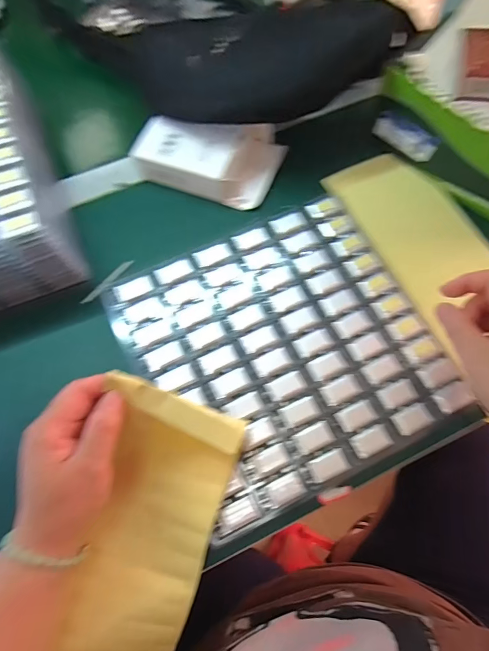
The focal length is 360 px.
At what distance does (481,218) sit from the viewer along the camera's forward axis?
392mm

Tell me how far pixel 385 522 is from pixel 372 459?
300 millimetres

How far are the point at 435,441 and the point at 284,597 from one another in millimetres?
213

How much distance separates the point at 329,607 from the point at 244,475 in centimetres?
14.1

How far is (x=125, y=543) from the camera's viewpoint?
0.278 meters

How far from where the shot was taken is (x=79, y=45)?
22.77 inches

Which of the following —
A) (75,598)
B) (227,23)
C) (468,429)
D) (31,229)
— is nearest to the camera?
(75,598)

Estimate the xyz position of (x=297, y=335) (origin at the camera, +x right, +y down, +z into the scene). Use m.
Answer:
(0.055, 0.015, 0.344)

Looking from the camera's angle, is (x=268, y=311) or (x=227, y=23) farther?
(x=227, y=23)

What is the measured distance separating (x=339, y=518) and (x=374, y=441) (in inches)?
30.07

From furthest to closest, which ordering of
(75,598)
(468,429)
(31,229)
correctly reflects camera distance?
(31,229), (468,429), (75,598)

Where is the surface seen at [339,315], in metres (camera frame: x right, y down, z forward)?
(0.096, -0.004, 0.350)

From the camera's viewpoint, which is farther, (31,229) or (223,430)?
(31,229)

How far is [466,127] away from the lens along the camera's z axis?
0.358m

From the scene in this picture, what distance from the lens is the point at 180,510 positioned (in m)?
0.279

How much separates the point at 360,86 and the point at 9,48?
472mm

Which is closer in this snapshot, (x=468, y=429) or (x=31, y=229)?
(x=468, y=429)

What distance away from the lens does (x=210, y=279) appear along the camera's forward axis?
0.385 meters

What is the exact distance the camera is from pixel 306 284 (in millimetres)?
367

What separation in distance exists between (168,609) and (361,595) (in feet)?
0.569

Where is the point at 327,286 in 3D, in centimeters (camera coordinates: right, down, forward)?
(8.7, -3.2, 36.4)

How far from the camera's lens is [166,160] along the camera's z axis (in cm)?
42.9

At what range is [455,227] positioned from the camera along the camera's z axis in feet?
1.341
